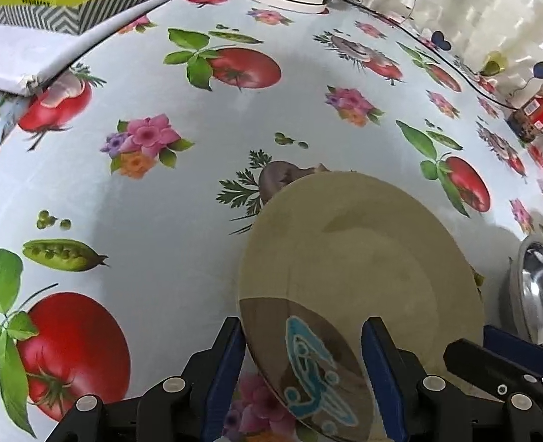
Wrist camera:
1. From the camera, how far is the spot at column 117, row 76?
roughly 207 mm
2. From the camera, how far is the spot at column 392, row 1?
roughly 430 mm
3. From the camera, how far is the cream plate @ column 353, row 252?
roughly 153 mm
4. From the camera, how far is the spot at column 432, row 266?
roughly 164 mm
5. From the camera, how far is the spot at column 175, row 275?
roughly 150 mm
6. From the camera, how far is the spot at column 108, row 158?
roughly 172 mm
